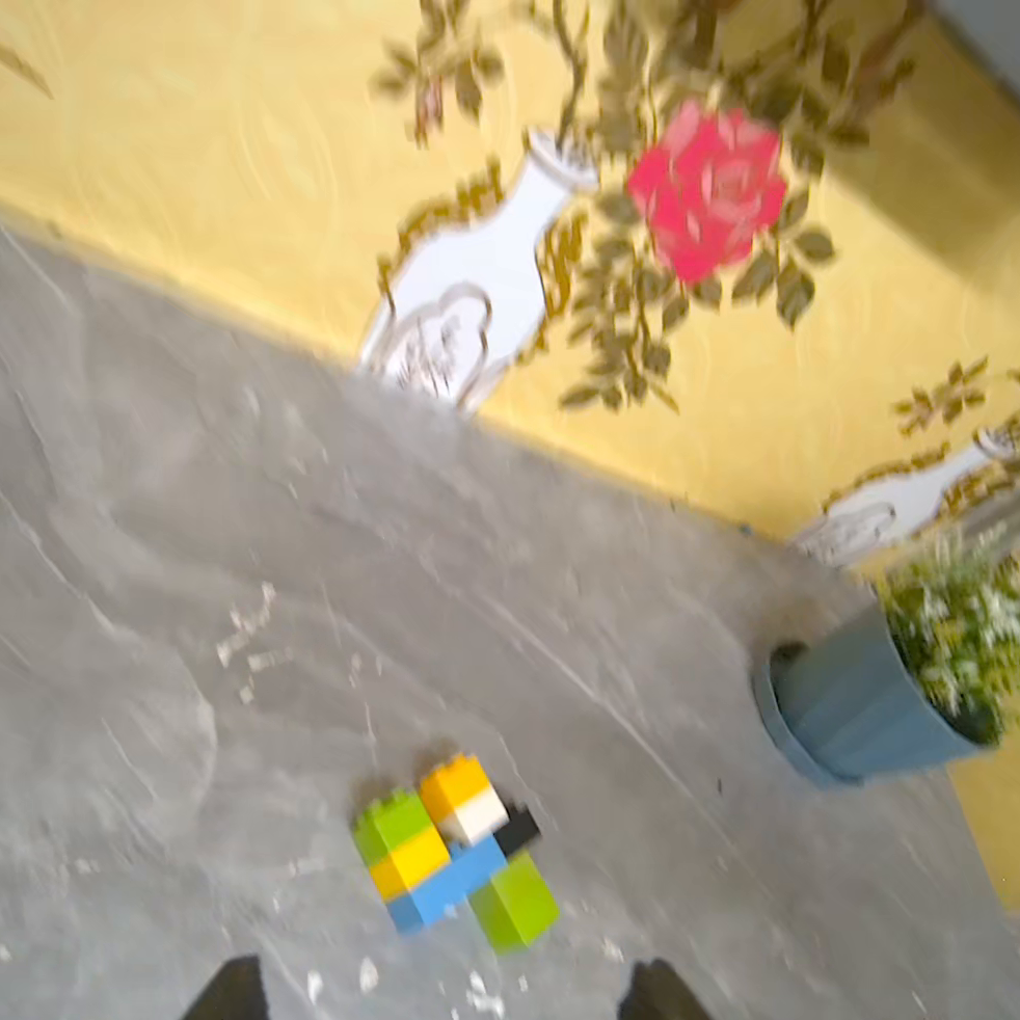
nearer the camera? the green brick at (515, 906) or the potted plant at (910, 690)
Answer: The green brick
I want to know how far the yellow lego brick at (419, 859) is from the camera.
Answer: Roughly 0.378 meters
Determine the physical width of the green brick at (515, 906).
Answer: Roughly 0.044 meters
